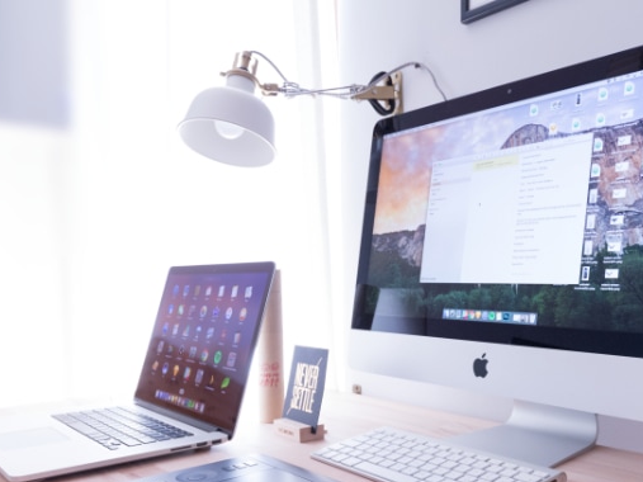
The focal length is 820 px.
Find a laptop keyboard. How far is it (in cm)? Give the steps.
Position in the image: (119, 426)
Edge pixels: (52, 416), (192, 434)
Apparent size = sqrt((192 - 52)^2 + (434 - 416)^2) = 141 px
Real size ≈ 19.3 cm
Depth = focal length * real size / apparent size = 820 * 19.3 / 141 = 112.2 cm
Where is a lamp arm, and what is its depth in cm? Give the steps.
Position in the image: (372, 90)
Edge pixels: (222, 72), (445, 98)
Apparent size = sqrt((445 - 222)^2 + (98 - 72)^2) = 225 px
Real size ≈ 40.6 cm
Depth = focal length * real size / apparent size = 820 * 40.6 / 225 = 148.0 cm
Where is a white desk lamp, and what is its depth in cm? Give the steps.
Position in the image: (253, 119)
Edge pixels: (179, 130), (433, 76)
Apparent size = sqrt((433 - 179)^2 + (130 - 76)^2) = 260 px
Real size ≈ 42.5 cm
Depth = focal length * real size / apparent size = 820 * 42.5 / 260 = 134.0 cm
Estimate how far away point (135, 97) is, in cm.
152.1
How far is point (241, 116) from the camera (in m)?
1.232
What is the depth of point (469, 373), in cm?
105.0
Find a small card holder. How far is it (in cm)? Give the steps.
Position in the image: (305, 396)
Edge pixels: (297, 442), (312, 348)
Apparent size = sqrt((312 - 297)^2 + (442 - 348)^2) = 95 px
Real size ≈ 13.3 cm
Depth = focal length * real size / apparent size = 820 * 13.3 / 95 = 114.8 cm
